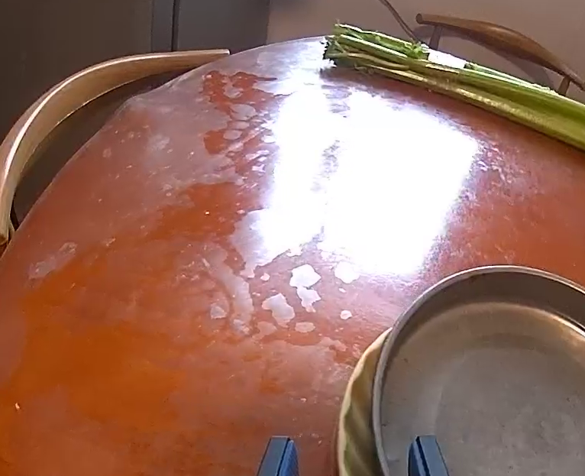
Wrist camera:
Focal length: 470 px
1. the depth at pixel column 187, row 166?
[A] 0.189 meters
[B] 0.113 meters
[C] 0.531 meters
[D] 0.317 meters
[D] 0.317 meters
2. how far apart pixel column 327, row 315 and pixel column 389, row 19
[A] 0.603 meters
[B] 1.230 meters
[B] 1.230 meters
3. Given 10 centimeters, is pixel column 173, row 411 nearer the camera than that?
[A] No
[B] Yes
[A] No
